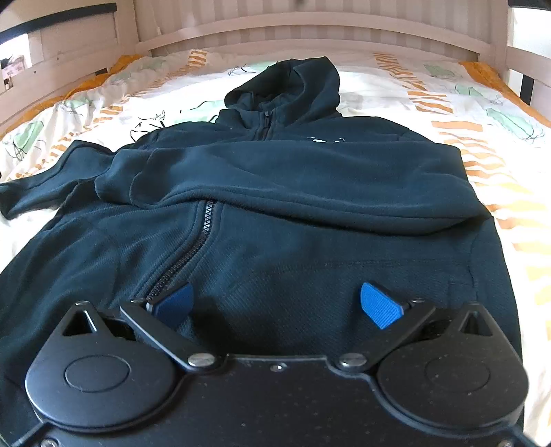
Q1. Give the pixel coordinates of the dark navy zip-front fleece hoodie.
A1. (276, 220)

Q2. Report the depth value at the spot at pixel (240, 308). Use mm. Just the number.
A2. 128

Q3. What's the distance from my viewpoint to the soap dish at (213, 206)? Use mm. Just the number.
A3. Can't see any soap dish.

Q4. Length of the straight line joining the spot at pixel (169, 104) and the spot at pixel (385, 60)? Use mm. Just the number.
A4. 788

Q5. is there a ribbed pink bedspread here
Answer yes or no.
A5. No.

